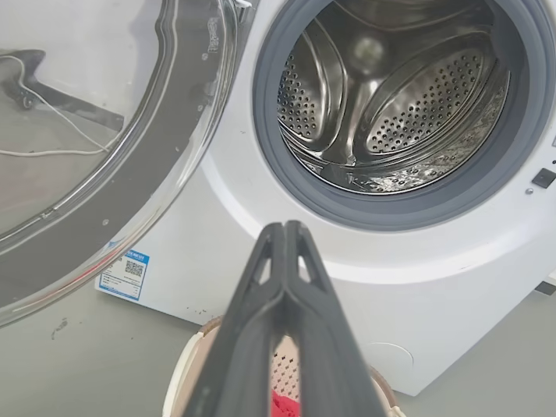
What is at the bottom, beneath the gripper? A round basket with holes
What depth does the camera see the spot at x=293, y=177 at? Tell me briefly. Close to 51.3 cm.
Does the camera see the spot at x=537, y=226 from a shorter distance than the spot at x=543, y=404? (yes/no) yes
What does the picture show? A gripper points down over a basket with something red in it, in front of a white front-loading washing machine whose door is open.
